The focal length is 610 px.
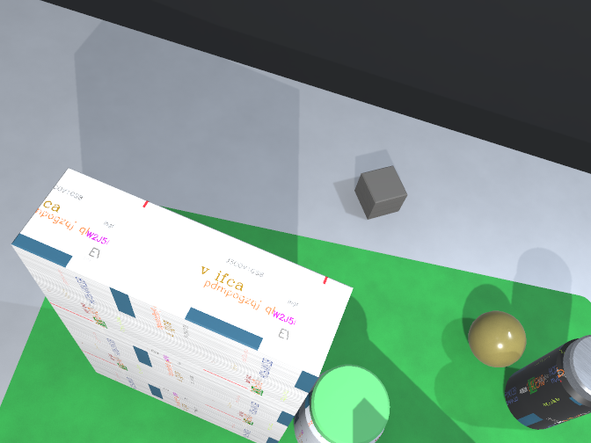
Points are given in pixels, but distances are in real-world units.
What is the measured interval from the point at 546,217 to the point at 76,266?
1.888 feet

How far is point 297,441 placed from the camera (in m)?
0.563

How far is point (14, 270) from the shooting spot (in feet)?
2.023

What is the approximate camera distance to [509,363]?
0.593 metres

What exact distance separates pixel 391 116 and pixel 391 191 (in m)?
0.144

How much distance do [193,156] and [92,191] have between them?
0.354 m

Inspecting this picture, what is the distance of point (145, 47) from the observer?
0.772m

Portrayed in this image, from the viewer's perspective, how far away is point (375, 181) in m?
0.670

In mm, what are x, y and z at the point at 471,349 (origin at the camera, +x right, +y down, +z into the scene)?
(179, 130, 609)

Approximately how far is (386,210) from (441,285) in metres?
0.103

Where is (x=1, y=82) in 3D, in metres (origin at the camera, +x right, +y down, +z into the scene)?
(-0.342, -0.162, 0.721)

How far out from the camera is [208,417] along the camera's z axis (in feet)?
1.797

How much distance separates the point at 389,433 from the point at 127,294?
35.2cm

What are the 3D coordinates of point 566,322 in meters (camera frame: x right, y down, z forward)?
(0.300, 0.111, 0.661)

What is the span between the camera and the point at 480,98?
95.7cm

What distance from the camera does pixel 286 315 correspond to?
1.095 feet

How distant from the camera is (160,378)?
485 mm

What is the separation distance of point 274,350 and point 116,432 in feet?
0.993
